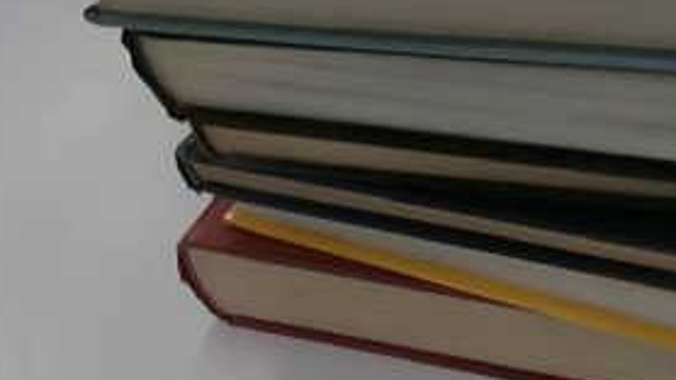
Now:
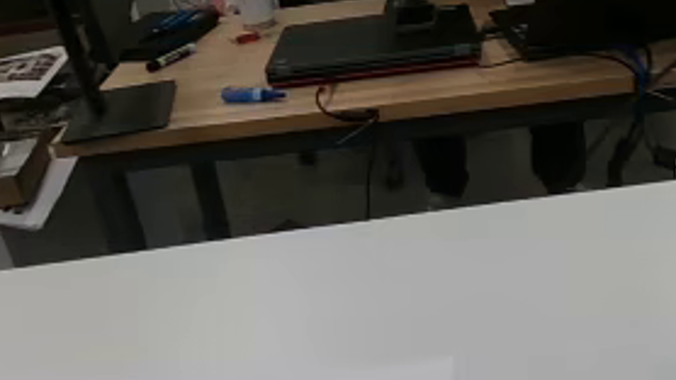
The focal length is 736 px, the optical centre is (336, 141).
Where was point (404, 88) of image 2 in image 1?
out of view
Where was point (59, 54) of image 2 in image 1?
out of view
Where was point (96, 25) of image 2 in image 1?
out of view
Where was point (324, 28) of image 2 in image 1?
out of view
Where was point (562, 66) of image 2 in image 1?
out of view
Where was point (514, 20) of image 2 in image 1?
out of view
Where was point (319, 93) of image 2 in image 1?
out of view
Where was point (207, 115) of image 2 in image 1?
out of view
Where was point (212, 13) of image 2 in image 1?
out of view
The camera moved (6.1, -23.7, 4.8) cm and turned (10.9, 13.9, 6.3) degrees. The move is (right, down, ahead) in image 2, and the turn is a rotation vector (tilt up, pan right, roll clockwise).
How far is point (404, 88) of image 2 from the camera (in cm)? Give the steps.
Same point in image 1: out of view, so can't triangulate
Estimated depth ≈ 116.4 cm
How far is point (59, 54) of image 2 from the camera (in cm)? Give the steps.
Same point in image 1: out of view, so can't triangulate
Estimated depth ≈ 181.3 cm
